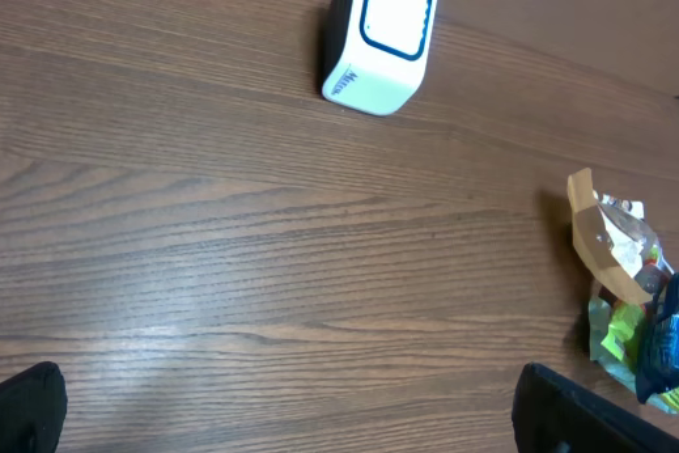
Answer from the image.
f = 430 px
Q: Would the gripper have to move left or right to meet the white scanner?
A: right
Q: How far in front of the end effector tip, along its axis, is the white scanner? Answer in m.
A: 0.347 metres
